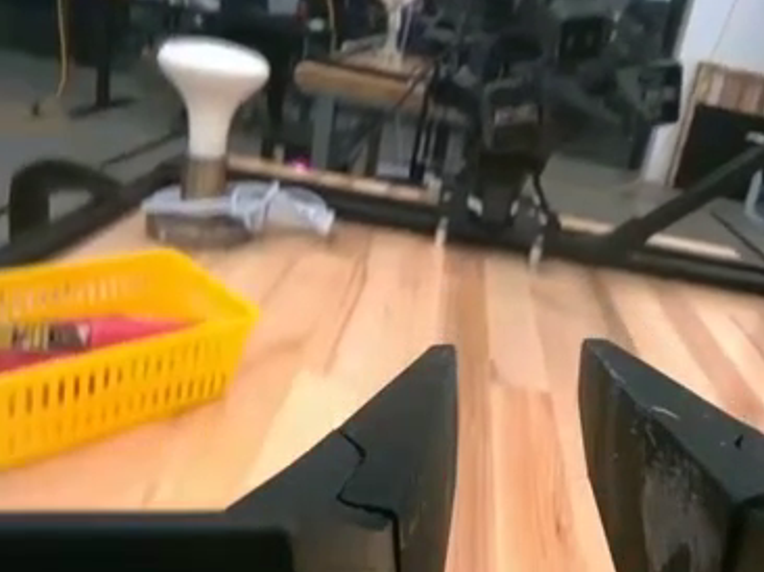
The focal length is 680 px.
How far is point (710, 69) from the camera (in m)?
4.199
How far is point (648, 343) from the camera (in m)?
0.606
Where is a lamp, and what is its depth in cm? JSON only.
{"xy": [216, 72], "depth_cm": 57.8}
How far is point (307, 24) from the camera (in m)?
3.769
